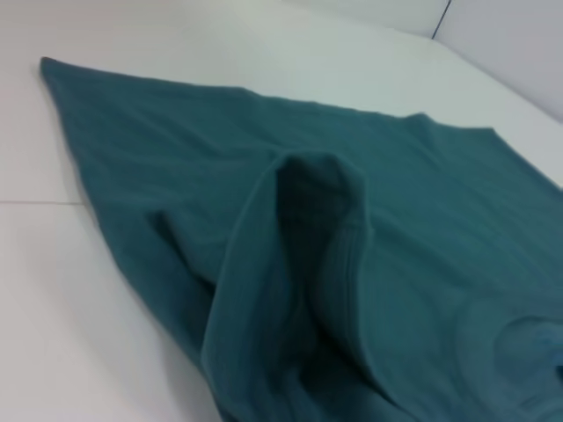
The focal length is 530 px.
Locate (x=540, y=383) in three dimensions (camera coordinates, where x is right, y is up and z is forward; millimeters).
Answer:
(152, -97, 311)

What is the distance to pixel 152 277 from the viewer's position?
0.28m

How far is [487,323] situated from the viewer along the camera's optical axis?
33.7 centimetres

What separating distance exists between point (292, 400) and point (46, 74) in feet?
1.04

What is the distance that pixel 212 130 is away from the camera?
432 millimetres

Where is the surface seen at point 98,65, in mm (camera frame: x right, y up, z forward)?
(-152, 129, 465)

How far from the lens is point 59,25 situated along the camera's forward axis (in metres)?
0.51

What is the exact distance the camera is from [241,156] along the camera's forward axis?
16.22 inches

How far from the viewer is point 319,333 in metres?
0.28

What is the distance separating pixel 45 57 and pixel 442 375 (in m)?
0.38

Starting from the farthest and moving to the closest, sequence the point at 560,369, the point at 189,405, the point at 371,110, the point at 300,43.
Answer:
the point at 300,43, the point at 371,110, the point at 560,369, the point at 189,405

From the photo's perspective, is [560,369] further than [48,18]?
No

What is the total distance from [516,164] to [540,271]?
0.23 metres

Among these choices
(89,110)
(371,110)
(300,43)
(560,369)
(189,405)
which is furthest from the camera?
(300,43)

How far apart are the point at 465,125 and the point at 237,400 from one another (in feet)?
1.83

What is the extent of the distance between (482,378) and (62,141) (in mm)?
292

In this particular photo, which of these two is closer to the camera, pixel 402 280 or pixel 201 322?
pixel 201 322

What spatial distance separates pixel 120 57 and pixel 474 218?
1.141 ft

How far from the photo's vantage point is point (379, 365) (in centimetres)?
27.7

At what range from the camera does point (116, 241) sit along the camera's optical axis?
289 millimetres

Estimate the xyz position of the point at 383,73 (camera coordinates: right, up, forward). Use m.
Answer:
(0.153, 0.200, 0.760)

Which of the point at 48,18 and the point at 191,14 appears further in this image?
the point at 191,14

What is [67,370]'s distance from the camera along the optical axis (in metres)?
0.22
